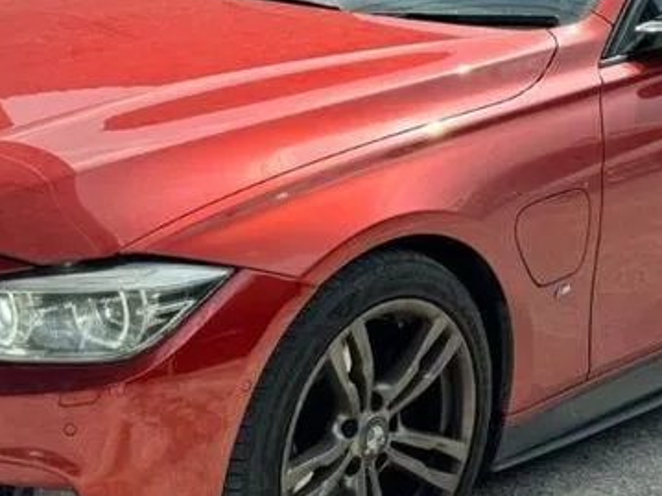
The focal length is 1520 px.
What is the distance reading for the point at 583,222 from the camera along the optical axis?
130 inches

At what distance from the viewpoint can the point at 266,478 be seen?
2789mm

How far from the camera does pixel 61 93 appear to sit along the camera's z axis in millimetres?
3013

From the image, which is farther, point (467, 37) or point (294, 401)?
point (467, 37)

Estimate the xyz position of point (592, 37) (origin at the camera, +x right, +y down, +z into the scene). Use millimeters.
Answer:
(590, -473, 3403)

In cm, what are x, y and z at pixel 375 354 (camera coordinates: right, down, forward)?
(9, 21, 304)

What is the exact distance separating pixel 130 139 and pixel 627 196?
3.98ft

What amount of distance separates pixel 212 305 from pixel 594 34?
1.26m

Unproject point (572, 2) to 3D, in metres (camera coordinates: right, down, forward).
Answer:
(0.56, -0.56, 3.48)

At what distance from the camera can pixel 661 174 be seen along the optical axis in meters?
3.49

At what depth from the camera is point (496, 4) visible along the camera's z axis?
3502 millimetres

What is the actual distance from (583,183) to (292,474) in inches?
36.7

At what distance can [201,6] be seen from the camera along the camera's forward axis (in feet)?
12.1

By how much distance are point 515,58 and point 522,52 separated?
0.11 feet

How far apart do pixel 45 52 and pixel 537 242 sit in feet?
3.72

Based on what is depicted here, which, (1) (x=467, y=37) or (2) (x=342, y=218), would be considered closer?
(2) (x=342, y=218)

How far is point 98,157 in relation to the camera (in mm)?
2718

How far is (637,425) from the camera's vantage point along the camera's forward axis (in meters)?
4.13

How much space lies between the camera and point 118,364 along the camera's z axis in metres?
2.58

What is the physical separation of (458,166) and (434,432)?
1.89 feet

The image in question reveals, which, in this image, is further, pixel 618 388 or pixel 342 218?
pixel 618 388
